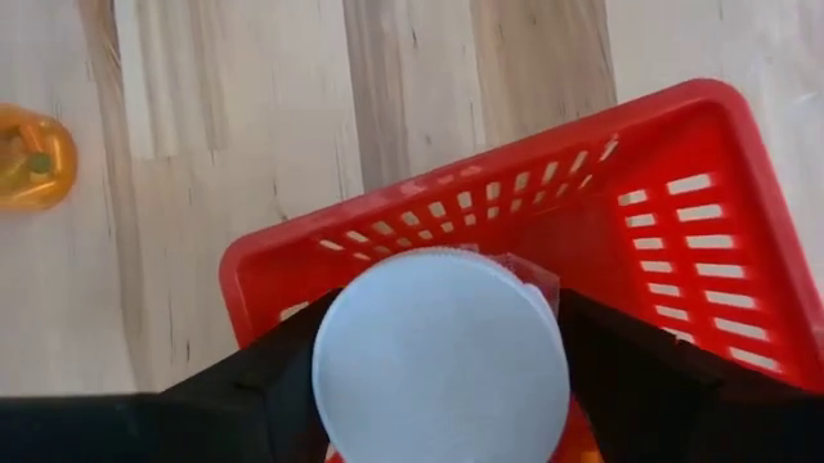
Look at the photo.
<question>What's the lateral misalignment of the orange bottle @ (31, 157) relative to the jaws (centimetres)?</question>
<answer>15.0 centimetres to the left</answer>
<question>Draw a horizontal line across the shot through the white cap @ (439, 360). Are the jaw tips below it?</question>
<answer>no</answer>
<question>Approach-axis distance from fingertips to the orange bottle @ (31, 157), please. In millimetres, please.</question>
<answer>52 millimetres</answer>
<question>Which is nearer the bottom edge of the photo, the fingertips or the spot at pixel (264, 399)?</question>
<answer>the spot at pixel (264, 399)</answer>
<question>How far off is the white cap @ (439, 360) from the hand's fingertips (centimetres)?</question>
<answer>4.0 centimetres</answer>
